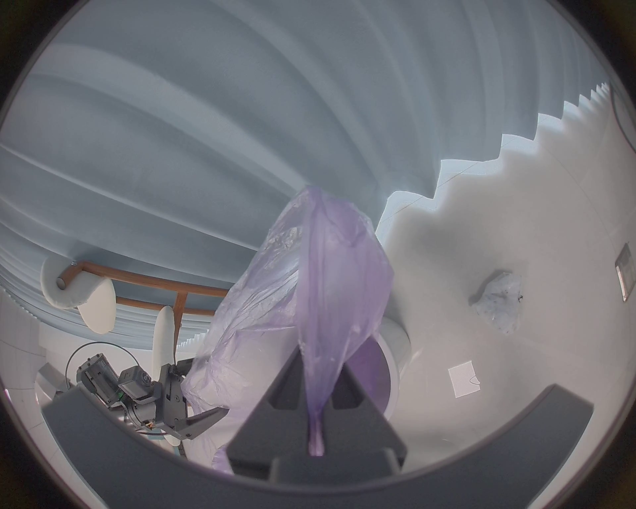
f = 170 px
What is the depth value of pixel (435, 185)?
15.1 in
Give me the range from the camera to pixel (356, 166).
13.9 in
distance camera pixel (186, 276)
16.3 in
